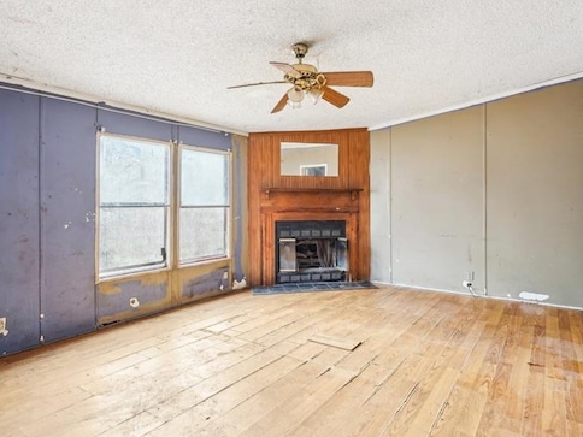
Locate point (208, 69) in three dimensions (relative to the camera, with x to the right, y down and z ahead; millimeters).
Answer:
(-703, -1305, 2975)

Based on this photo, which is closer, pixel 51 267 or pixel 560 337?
pixel 560 337

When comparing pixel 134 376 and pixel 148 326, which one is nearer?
pixel 134 376

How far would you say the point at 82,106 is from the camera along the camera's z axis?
3638 mm

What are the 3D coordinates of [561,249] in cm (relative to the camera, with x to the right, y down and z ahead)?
(303, 35, 348)

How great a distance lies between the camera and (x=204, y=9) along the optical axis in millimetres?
2087

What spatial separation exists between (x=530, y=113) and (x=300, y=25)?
10.0 ft

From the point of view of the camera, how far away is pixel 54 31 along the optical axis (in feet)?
7.88

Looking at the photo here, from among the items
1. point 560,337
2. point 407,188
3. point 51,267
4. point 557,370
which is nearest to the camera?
point 557,370

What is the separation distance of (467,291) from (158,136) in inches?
174

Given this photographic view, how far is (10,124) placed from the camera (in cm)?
320

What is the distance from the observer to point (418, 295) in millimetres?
4418

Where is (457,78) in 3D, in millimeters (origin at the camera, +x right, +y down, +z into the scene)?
(1677, -1410, 3191)

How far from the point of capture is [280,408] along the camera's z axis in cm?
210

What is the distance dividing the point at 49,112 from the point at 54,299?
1781 mm

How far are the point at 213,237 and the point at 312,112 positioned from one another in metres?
2.26

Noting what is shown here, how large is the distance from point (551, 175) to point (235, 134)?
4.18 metres

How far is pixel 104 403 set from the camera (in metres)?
2.31

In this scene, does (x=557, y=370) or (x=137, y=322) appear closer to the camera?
(x=557, y=370)

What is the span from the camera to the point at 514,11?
2.03 meters

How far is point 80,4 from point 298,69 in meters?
1.34

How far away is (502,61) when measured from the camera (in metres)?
2.81

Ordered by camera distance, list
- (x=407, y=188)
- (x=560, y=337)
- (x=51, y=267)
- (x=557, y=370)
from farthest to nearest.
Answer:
(x=407, y=188), (x=51, y=267), (x=560, y=337), (x=557, y=370)
